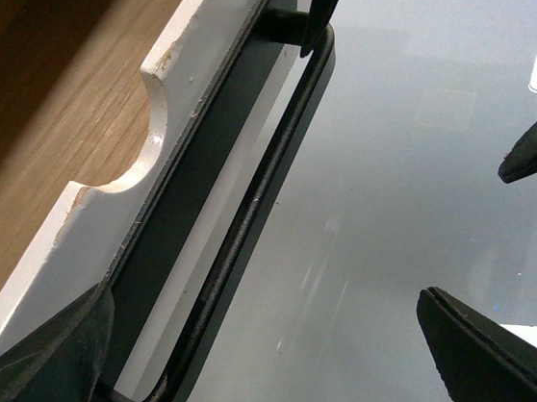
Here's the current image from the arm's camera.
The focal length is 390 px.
* **side shift to align with the bar handle @ (249, 216):** 0.2 cm left.
